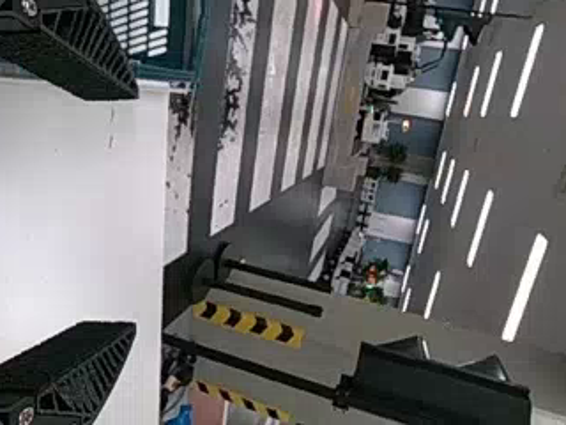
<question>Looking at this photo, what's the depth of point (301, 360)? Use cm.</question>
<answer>255.6 centimetres.</answer>
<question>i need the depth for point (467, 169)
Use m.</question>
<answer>8.134 metres.</answer>
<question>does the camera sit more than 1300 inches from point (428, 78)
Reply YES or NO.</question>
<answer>NO.</answer>
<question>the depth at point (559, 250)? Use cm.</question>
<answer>338.0 centimetres.</answer>
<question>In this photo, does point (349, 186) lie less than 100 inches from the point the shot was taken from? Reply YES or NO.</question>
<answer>NO.</answer>
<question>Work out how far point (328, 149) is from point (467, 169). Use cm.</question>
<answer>349.5 centimetres.</answer>
